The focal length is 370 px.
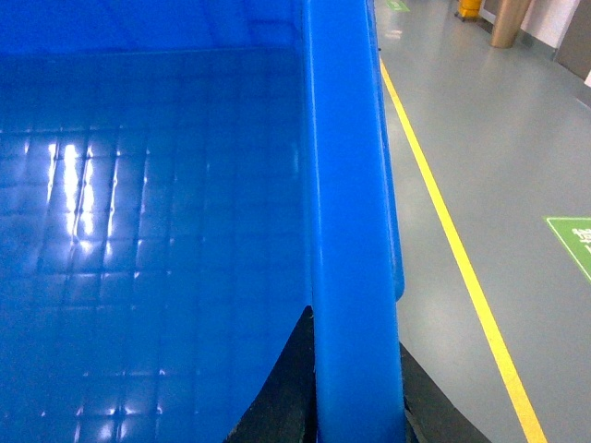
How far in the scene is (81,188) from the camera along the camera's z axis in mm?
252

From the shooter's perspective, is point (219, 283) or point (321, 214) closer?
point (321, 214)

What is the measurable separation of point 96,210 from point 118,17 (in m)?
0.135

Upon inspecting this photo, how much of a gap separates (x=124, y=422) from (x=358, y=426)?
198mm

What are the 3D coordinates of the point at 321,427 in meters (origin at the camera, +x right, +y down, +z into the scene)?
(0.004, 0.036, 0.067)

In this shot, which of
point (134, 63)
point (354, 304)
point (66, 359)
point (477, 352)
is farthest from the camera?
point (477, 352)

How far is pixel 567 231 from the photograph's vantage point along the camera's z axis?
170.4 centimetres

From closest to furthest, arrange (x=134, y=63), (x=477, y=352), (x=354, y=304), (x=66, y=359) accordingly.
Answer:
(x=354, y=304)
(x=66, y=359)
(x=134, y=63)
(x=477, y=352)

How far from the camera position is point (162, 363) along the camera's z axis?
220 millimetres

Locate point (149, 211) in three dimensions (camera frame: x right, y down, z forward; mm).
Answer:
(-101, -11, 246)

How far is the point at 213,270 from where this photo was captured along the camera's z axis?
23.3 cm

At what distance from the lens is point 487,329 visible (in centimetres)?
133.0

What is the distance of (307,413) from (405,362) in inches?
0.84

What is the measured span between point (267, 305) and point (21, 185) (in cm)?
19.4

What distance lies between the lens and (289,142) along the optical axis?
0.259 metres

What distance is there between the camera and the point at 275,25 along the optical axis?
0.847ft

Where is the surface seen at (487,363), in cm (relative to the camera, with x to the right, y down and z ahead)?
(62.6, 45.4, 124.0)

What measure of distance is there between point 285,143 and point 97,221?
0.137 meters

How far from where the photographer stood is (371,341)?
6.9 centimetres

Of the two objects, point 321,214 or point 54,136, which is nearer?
point 321,214

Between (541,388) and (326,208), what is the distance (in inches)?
56.21

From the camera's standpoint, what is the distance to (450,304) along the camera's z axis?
1.425 metres

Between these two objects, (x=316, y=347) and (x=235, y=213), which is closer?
(x=316, y=347)
